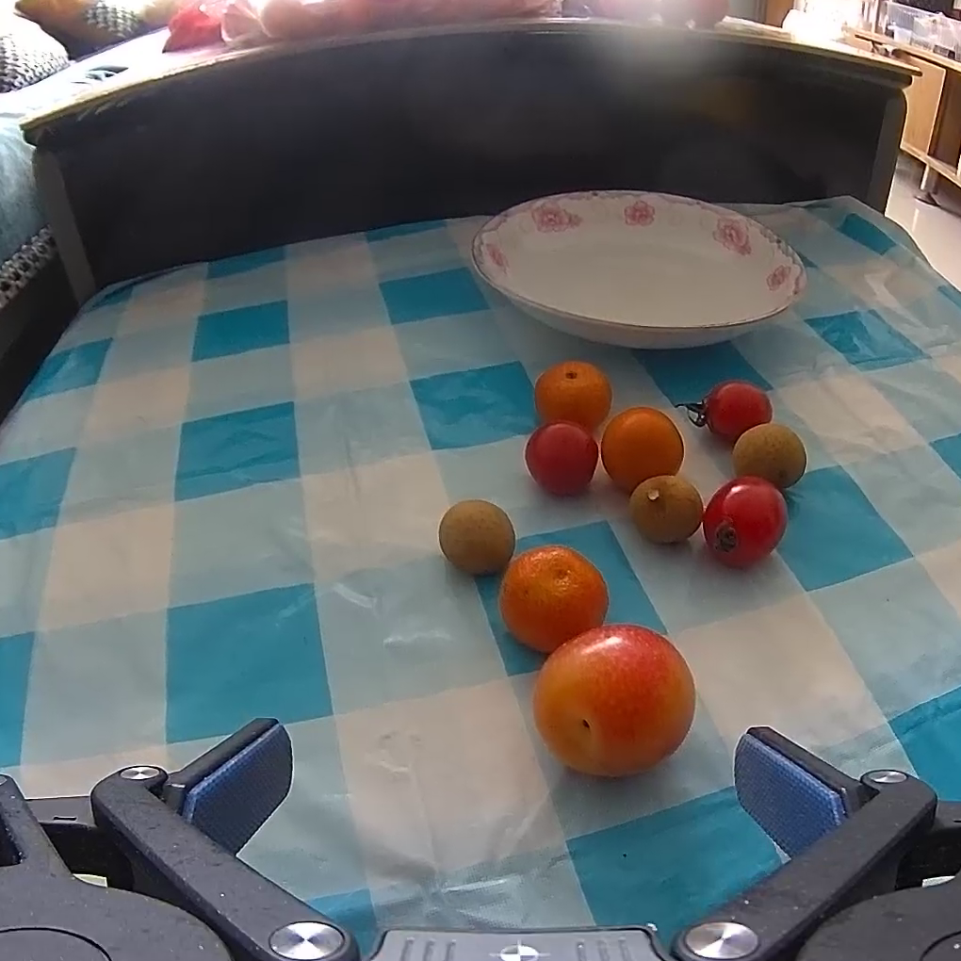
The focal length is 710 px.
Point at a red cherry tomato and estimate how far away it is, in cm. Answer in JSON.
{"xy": [747, 510], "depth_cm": 22.4}
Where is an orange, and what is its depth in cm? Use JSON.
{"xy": [554, 594], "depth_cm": 20.1}
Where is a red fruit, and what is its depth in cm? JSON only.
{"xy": [559, 450], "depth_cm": 25.1}
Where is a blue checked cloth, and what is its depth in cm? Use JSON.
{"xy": [192, 540], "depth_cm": 24.3}
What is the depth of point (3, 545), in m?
0.236
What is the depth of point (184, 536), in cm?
24.5
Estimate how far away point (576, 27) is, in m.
0.326
